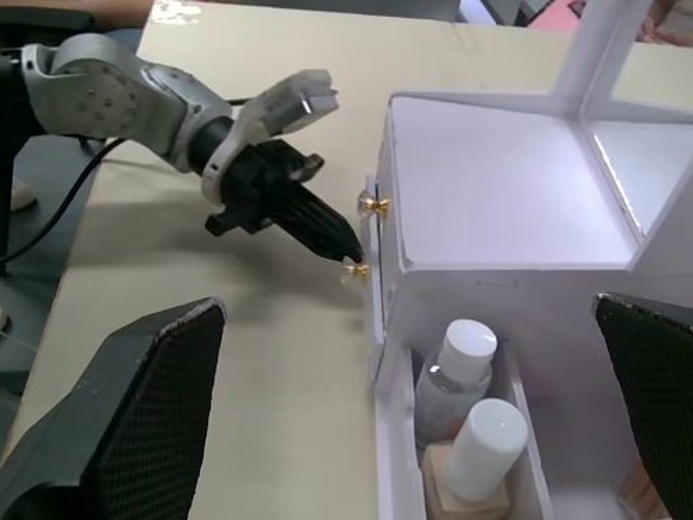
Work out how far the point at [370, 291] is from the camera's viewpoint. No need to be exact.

~34 cm

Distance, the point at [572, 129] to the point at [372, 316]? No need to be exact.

~18 cm

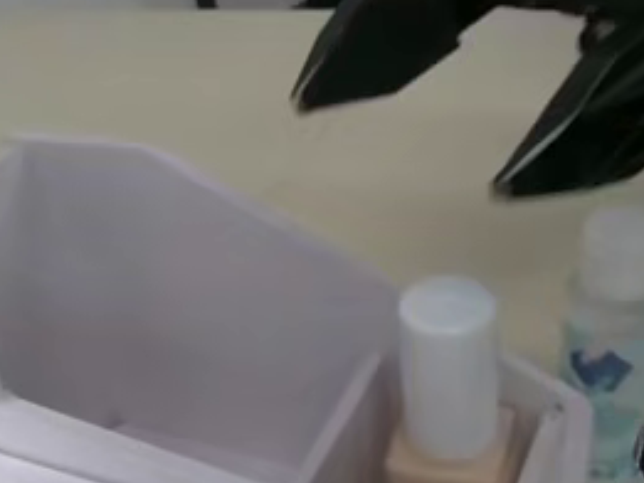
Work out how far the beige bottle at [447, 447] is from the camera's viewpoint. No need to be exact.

~25 cm

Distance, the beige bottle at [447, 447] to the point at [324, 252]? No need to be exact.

~7 cm

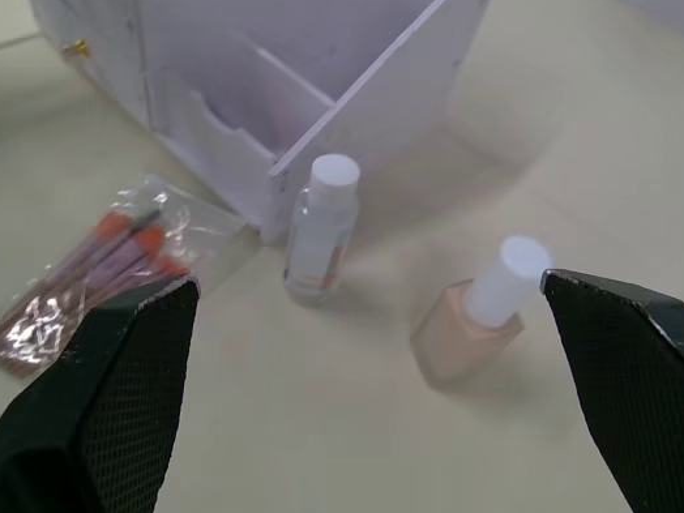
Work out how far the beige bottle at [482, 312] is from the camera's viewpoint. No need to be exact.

~25 cm

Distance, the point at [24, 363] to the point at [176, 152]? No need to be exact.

~16 cm

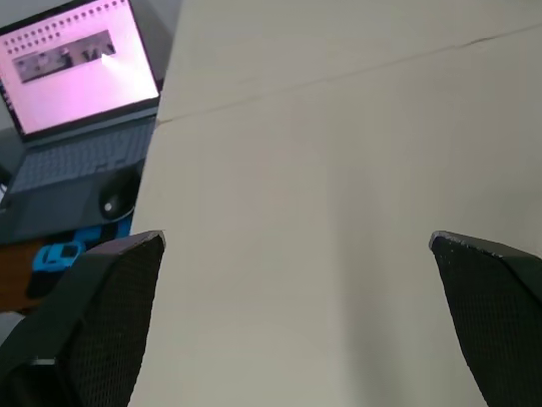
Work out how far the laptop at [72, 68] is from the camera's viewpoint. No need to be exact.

~80 cm

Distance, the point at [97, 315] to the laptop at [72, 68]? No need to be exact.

~88 cm

